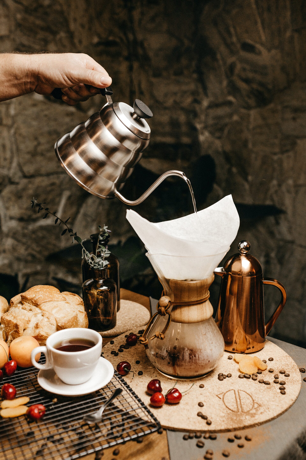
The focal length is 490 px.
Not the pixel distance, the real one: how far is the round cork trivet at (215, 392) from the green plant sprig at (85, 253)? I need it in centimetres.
39.7 cm.
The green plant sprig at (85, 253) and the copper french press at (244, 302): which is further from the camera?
The green plant sprig.
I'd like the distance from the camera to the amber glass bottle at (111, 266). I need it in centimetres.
105.5 cm.
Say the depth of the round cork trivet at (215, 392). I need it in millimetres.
761 mm.
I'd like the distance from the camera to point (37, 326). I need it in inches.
33.9 in.
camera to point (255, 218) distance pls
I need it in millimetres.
1296 mm.
